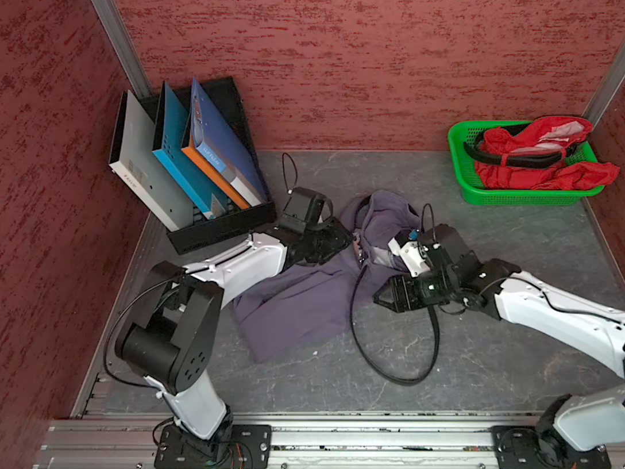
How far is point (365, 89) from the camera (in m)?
1.094
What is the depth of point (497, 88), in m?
1.093
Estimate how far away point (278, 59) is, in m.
1.023
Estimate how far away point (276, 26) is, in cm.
95.9
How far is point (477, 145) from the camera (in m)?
1.169
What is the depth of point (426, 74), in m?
1.059
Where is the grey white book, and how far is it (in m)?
(133, 161), 0.827 m
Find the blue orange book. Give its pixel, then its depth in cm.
(212, 149), 84.4 cm
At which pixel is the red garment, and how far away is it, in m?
(492, 139), 1.193 m
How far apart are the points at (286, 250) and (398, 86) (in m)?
0.606
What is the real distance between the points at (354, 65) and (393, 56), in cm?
9.7
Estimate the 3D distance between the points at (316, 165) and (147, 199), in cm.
46.2
